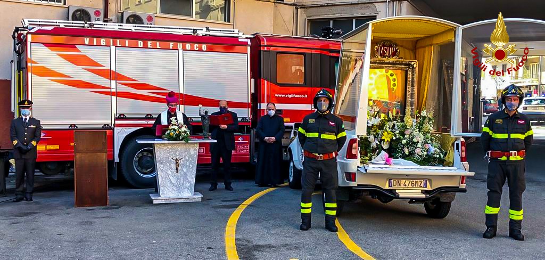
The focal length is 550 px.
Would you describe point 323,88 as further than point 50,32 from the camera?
Yes

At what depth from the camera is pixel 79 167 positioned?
896 centimetres

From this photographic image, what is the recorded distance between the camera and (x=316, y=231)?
7.23 meters

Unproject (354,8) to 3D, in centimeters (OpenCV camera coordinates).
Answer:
(291, -430, 1931)

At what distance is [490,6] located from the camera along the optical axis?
802 inches

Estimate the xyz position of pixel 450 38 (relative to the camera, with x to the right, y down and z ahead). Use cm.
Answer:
(287, -148, 880)

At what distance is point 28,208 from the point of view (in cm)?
889

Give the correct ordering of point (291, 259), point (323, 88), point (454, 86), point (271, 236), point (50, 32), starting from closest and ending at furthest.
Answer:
point (291, 259)
point (271, 236)
point (454, 86)
point (50, 32)
point (323, 88)

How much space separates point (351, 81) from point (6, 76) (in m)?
10.4

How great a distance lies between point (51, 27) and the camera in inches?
424

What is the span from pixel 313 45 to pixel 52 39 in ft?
18.7

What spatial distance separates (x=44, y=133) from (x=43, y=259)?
5353 millimetres

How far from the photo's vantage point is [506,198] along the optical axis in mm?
10555

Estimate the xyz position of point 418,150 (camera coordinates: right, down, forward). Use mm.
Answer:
(2204, 309, 8234)

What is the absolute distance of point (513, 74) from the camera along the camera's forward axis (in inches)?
368

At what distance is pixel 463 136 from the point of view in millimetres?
8922

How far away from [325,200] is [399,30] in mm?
3460

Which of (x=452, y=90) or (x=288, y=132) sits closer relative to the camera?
(x=452, y=90)

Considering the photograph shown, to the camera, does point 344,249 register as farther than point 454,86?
No

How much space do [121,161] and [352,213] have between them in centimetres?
517

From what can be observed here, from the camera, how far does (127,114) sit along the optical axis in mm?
11219

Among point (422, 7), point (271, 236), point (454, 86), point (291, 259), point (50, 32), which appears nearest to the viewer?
point (291, 259)

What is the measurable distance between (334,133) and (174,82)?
531cm
